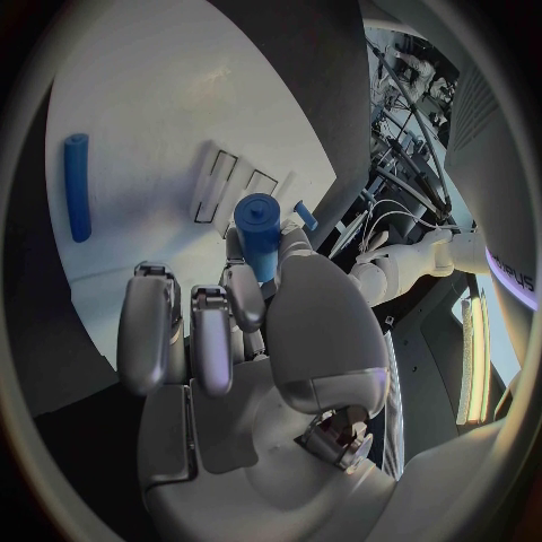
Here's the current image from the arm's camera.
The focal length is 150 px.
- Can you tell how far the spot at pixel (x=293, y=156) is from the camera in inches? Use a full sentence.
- The distance between the lens and the spot at pixel (x=293, y=156) is 6.5 inches.
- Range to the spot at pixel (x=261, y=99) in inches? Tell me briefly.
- The spot at pixel (x=261, y=99) sits 3.7 inches from the camera.
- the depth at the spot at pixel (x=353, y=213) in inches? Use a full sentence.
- The scene depth at the spot at pixel (x=353, y=213) is 56.9 inches.
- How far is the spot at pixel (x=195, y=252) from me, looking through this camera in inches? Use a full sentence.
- The camera is separated from the spot at pixel (x=195, y=252) by 6.5 inches.
